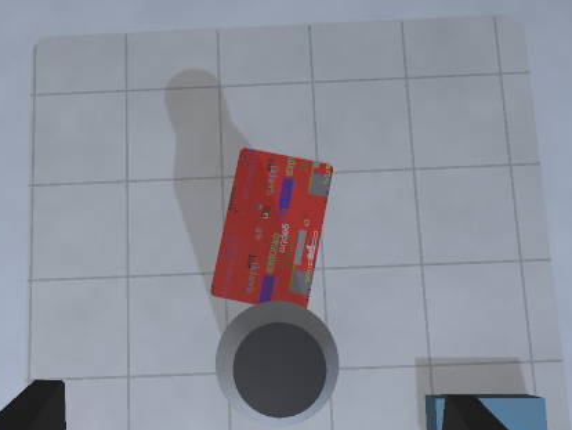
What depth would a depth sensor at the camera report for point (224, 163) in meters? 0.372
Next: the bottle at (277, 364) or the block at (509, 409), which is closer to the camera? bottle
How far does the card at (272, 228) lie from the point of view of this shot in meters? 0.366
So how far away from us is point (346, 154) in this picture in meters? 0.375
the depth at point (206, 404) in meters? 0.348
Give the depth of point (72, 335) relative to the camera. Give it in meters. 0.352
